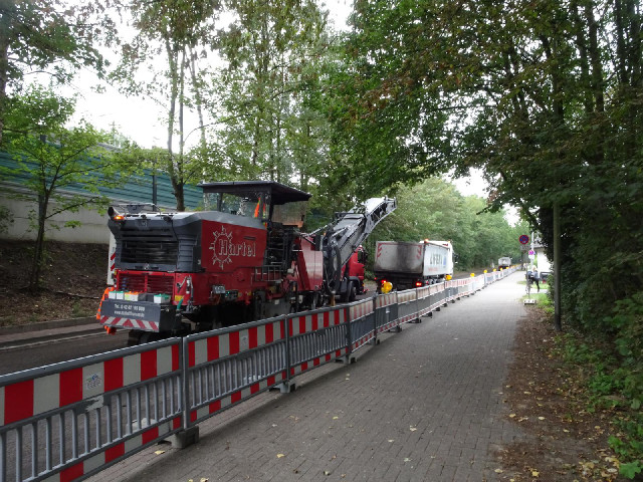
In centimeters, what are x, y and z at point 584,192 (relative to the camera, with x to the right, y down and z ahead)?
(388, -72, 653)

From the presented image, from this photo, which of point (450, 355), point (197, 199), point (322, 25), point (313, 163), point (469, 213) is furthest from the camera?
point (469, 213)

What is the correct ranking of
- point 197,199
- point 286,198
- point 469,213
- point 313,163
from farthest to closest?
point 469,213 > point 197,199 > point 313,163 > point 286,198

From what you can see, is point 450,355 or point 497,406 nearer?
point 497,406

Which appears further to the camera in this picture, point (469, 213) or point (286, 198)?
point (469, 213)

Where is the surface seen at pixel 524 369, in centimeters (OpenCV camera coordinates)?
(356, 224, 773)

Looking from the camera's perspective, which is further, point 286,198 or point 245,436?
point 286,198

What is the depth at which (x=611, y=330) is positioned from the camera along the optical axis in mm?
7910

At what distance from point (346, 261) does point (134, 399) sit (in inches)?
478

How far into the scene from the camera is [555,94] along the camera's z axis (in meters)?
8.23

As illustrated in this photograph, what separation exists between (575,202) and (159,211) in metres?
8.16

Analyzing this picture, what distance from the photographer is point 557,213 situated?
1062 cm

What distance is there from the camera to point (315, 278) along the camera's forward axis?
12406 mm

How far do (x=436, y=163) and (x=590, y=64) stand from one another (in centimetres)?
461

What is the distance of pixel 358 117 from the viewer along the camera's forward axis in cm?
677

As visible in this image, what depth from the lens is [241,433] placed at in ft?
15.4

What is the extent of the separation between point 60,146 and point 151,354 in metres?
11.5

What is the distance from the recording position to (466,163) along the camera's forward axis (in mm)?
8156

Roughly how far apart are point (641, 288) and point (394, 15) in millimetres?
7443

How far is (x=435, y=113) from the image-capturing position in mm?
11906

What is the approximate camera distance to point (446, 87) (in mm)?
7035

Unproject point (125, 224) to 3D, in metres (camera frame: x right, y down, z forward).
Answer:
(-3.84, -0.32, 8.64)

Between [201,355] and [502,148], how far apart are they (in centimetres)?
638
